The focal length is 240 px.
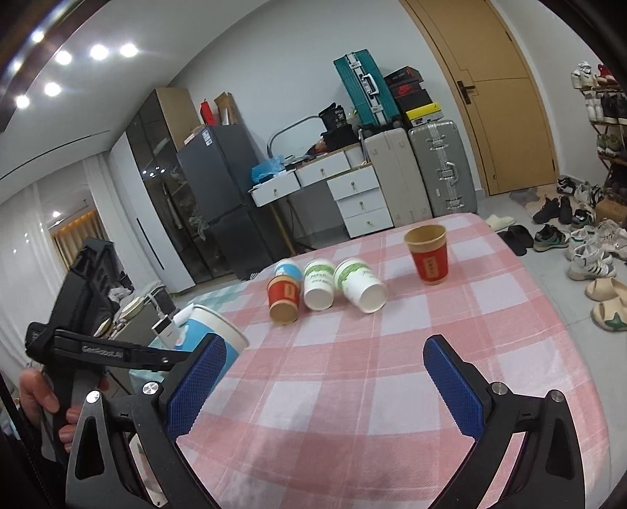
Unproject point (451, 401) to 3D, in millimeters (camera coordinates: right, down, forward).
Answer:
(52, 52, 77)

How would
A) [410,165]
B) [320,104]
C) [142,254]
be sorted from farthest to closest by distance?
[142,254]
[320,104]
[410,165]

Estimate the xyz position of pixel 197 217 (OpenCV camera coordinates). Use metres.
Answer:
(-1.330, -0.569, 2.249)

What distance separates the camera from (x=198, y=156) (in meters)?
1.75

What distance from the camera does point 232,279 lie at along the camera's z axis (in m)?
2.38

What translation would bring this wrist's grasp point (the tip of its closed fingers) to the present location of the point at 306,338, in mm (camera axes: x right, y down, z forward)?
(-30, 75, 263)

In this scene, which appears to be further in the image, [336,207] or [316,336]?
[336,207]

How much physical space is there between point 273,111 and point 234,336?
7.613 ft

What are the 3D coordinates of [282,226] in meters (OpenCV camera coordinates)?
(-0.374, -0.412, 2.127)

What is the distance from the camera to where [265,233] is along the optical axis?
6.760 feet

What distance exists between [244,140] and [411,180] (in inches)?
62.72

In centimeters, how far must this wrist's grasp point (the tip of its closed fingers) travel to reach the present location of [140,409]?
9.9

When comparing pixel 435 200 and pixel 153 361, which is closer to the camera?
pixel 153 361

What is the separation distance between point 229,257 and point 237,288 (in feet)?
4.29

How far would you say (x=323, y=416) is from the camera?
0.24m

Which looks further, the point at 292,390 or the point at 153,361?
the point at 292,390

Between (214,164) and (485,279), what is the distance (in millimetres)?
2083

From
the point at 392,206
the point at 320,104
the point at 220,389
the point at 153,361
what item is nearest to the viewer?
the point at 153,361

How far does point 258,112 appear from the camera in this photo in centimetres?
190.7

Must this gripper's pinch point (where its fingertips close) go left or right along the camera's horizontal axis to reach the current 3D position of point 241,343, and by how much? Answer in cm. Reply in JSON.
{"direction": "left", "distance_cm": 8.2}

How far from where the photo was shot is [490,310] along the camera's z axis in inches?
10.59

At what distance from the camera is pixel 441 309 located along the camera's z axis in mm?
318

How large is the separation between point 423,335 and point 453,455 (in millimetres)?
171

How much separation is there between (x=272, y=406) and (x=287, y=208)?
2.21 m

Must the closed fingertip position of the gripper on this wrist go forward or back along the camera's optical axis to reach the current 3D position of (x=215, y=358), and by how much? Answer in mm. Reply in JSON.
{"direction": "back", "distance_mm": 30}

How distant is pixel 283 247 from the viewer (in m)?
2.25

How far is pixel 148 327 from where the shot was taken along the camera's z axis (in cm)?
97.7
